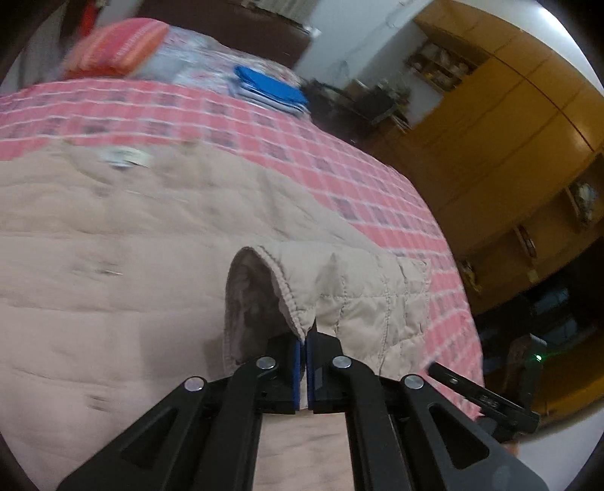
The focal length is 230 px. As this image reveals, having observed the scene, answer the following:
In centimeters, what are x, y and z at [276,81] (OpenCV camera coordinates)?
(-17.8, -117.1, 121.7)

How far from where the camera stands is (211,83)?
0.97m

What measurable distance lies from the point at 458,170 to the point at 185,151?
66.04 inches

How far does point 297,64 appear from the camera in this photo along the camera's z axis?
1.85m

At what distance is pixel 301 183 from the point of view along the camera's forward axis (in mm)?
337

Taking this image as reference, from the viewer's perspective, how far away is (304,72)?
1966 mm

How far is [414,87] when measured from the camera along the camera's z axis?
6.598 feet

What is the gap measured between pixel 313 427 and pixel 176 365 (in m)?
0.12

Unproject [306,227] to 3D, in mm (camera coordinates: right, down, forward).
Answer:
(4, -33, 266)

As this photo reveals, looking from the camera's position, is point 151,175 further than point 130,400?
Yes

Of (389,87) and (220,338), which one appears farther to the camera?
(389,87)

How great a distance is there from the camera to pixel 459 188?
127.5 cm

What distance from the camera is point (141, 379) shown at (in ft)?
0.36

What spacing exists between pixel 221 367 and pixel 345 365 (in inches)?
4.49

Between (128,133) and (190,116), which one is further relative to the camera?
(190,116)

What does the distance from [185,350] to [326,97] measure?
2569mm

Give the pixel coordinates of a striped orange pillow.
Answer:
[117,45]

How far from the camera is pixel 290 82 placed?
1.61 meters

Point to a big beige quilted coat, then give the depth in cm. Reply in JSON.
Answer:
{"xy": [113, 264], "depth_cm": 13.4}
